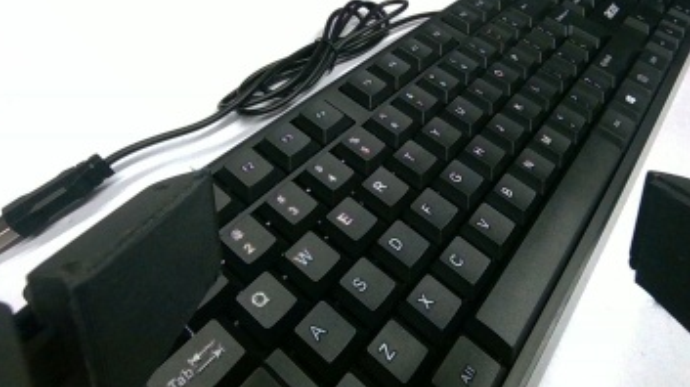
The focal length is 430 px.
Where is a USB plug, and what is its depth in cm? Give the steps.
Location: (38, 210)
Edge pixels: (31, 193), (49, 223)
Size in pixels = sqrt((49 - 31)^2 + (223 - 193)^2) = 35 px
Actual size: about 1.2 cm
Distance = focal length * actual size / size in pixels = 430 * 1.2 / 35 = 14.7 cm
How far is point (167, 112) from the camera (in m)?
0.194
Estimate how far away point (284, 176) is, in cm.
15.8
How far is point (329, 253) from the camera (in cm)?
13.7
